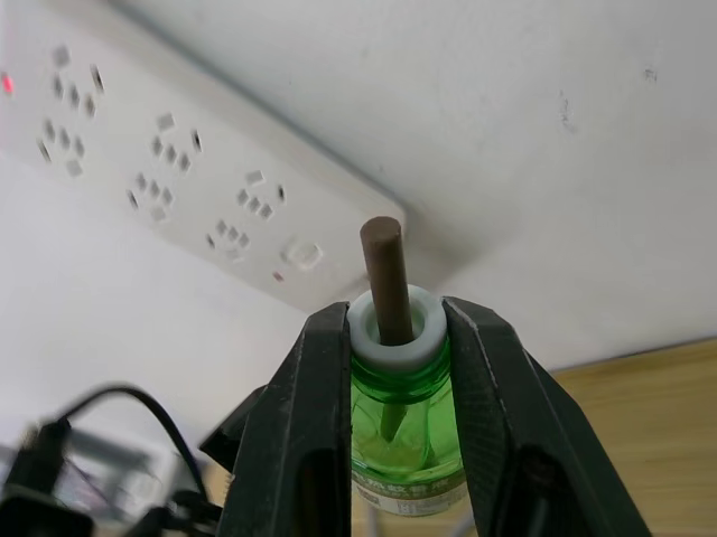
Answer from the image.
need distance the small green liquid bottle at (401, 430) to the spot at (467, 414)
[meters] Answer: 0.020
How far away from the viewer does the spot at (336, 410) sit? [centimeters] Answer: 6.3
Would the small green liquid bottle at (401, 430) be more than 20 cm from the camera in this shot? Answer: nope
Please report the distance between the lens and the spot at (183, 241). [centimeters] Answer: 23.2
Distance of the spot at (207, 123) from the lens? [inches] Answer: 7.1
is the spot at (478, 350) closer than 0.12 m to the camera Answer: yep
